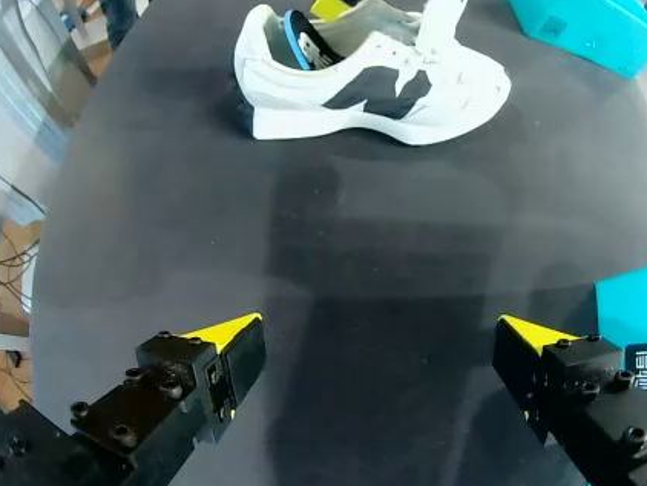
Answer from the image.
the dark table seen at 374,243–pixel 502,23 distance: 44 centimeters
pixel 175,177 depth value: 30 centimeters
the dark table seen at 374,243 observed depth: 28 centimeters
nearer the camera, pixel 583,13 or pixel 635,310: pixel 635,310
